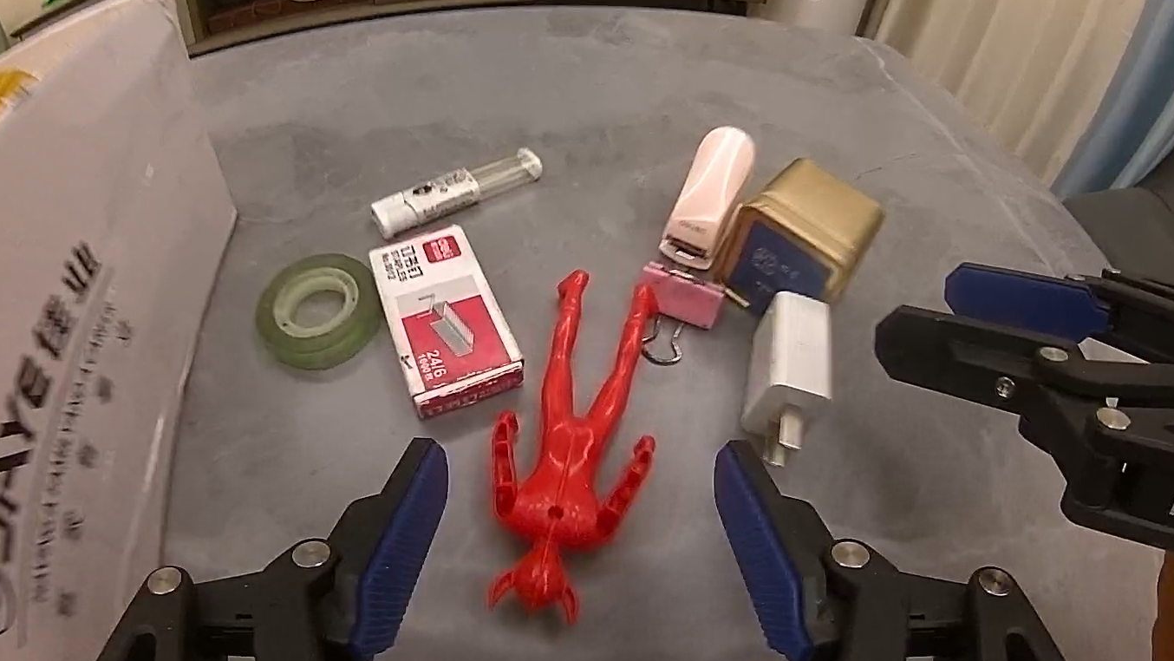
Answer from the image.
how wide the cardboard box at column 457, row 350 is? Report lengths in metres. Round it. 0.04 metres
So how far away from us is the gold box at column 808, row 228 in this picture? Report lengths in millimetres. 178 millimetres
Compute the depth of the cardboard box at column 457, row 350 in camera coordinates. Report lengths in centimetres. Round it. 17 centimetres
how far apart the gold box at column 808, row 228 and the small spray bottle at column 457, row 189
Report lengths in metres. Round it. 0.15 metres
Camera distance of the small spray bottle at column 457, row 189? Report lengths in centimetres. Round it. 23 centimetres
